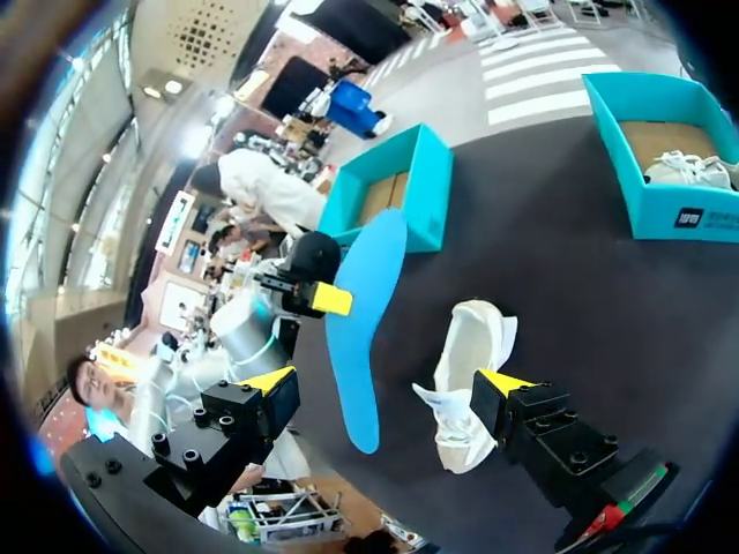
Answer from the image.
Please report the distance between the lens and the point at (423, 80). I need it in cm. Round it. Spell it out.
two hundred fifty-five centimetres
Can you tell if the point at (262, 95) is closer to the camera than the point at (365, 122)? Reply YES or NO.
NO
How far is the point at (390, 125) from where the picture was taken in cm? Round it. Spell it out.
two hundred sixty-eight centimetres
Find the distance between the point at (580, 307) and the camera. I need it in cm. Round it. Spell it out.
twenty-nine centimetres
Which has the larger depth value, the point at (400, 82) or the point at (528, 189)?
the point at (400, 82)
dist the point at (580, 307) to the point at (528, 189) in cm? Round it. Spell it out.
twenty-six centimetres
